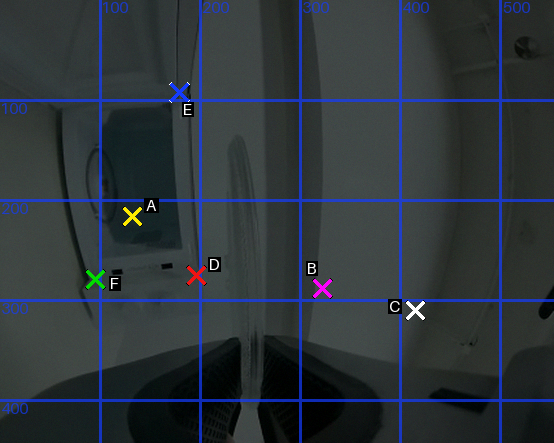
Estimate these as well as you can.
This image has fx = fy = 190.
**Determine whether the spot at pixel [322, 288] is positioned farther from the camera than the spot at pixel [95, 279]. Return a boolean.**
true

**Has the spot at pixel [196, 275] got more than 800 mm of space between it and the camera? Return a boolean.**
false

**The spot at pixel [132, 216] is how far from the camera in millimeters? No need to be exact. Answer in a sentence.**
Looking through the camera, the spot at pixel [132, 216] is about 491 mm away.

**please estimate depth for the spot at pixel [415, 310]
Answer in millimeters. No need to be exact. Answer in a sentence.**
In this image, the depth of the spot at pixel [415, 310] is roughly 1343 mm.

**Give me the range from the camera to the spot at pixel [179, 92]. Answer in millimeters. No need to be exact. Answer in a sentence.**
Looking through the camera, the spot at pixel [179, 92] is about 277 mm away.

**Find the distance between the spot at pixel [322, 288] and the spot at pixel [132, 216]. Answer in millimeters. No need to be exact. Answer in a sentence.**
The actual distance between the spot at pixel [322, 288] and the spot at pixel [132, 216] is close to 760 mm.

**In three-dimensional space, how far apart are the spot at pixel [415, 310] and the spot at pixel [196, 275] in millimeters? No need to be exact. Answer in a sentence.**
The real-world distance between the spot at pixel [415, 310] and the spot at pixel [196, 275] is approximately 1732 mm.

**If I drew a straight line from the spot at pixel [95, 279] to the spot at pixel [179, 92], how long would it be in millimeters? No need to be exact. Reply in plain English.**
Straight-line distance, the spot at pixel [95, 279] to the spot at pixel [179, 92]: 384 mm.

